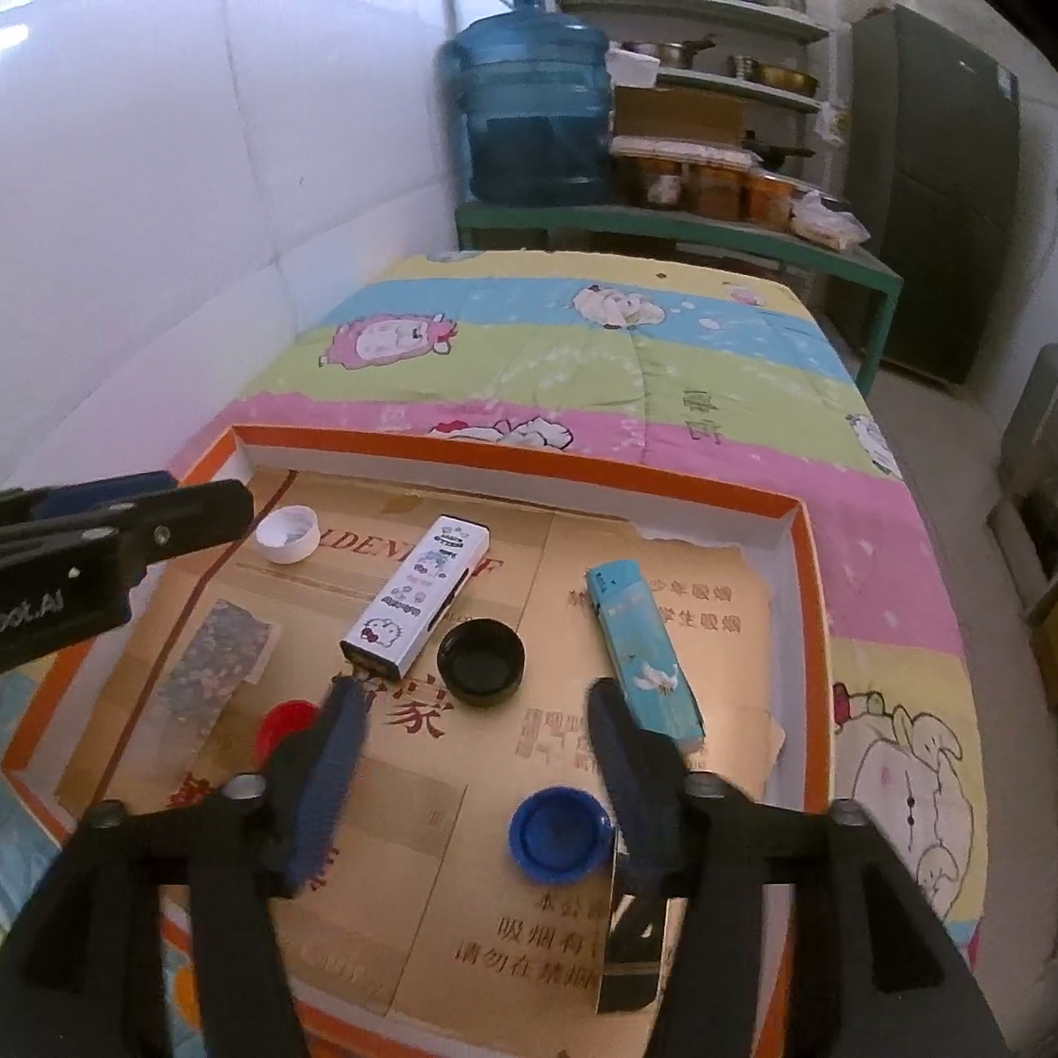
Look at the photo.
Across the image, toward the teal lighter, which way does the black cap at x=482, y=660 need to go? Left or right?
right

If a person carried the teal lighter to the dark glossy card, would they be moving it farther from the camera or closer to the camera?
closer

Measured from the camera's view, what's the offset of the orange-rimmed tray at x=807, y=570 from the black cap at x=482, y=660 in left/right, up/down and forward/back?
12.8 centimetres to the right, 3.1 centimetres up, 0.5 centimetres back

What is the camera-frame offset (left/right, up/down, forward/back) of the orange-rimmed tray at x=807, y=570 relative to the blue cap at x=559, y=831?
10.5 centimetres to the right, 7.8 centimetres up, 3.2 centimetres forward

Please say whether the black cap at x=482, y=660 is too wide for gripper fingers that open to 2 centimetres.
yes

